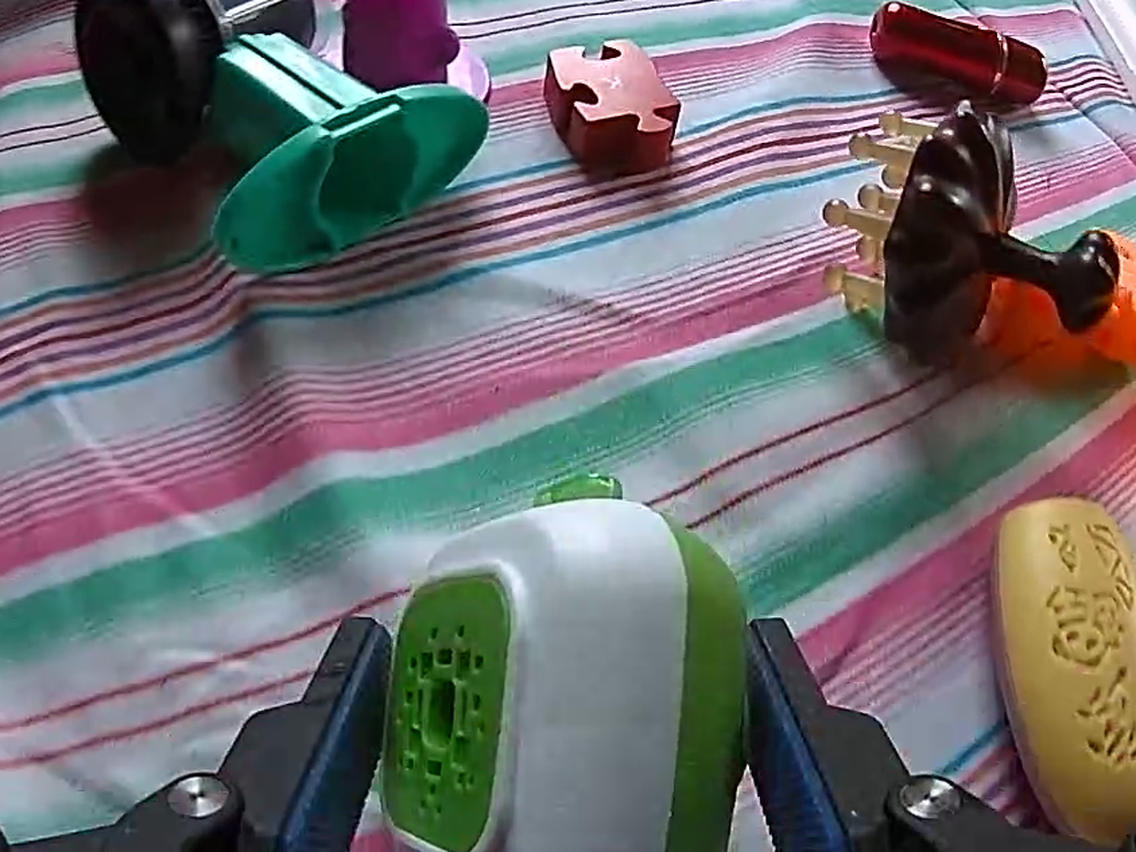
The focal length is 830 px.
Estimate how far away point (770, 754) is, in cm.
9.4
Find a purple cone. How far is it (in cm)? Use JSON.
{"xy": [394, 18], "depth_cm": 20.5}
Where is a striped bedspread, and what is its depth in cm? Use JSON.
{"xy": [161, 394], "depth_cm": 16.8}
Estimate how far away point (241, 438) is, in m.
0.163
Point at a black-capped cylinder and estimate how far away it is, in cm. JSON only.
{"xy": [190, 28], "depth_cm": 18.0}
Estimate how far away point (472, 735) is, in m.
0.094
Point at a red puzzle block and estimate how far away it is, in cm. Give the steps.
Position in the image: (609, 101)
Edge pixels: (550, 118), (677, 100)
Apparent size = sqrt((677 - 550)^2 + (118 - 100)^2) = 128 px
Actual size ≈ 3.6 cm
Distance from the camera = focal length * actual size / apparent size = 830 * 3.6 / 128 = 23.3 cm
